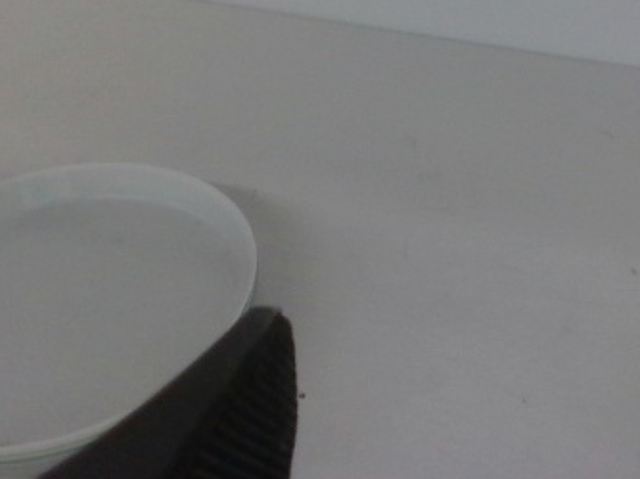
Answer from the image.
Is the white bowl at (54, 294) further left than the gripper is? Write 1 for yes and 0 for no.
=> 1
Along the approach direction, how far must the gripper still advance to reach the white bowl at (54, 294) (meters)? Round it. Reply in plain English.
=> The forward distance from the fingertips along the gripper's axis to the white bowl at (54, 294) is 0.28 meters.
